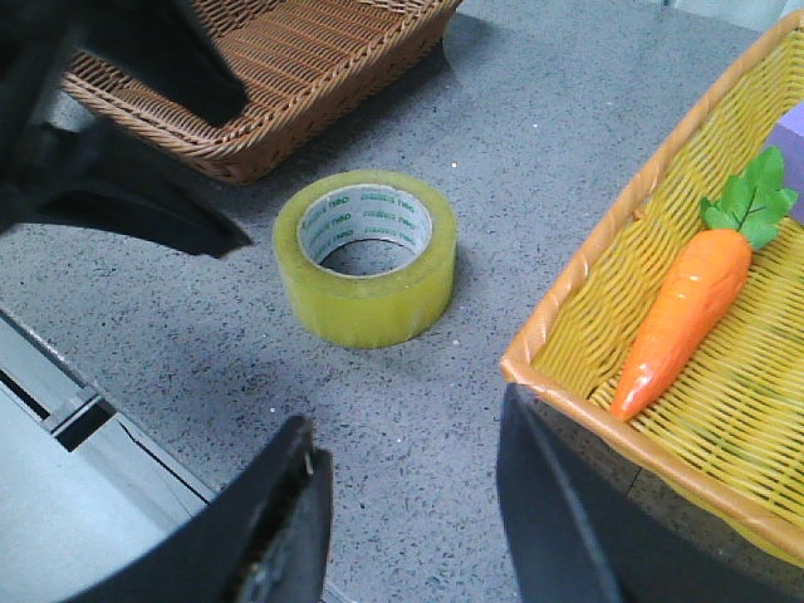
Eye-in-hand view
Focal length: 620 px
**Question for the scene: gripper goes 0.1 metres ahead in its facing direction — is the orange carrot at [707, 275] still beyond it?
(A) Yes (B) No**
(A)

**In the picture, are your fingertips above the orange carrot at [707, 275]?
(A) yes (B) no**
(B)

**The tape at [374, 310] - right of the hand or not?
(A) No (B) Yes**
(A)

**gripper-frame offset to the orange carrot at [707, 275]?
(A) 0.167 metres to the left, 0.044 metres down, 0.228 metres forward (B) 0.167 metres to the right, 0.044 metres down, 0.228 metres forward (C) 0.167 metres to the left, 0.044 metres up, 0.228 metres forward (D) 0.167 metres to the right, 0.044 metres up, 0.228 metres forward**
(B)

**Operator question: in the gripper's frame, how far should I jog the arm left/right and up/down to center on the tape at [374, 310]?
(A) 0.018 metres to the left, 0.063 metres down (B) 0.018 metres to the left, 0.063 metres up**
(A)

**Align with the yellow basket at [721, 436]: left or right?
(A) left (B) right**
(B)

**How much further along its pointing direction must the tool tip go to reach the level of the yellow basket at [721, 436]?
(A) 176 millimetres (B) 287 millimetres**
(A)

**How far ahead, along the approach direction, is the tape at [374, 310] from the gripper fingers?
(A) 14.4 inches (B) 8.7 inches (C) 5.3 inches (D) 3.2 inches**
(B)

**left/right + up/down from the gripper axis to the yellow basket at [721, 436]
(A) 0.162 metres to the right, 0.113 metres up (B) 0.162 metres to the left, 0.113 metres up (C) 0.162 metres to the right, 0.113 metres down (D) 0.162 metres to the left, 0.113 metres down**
(C)

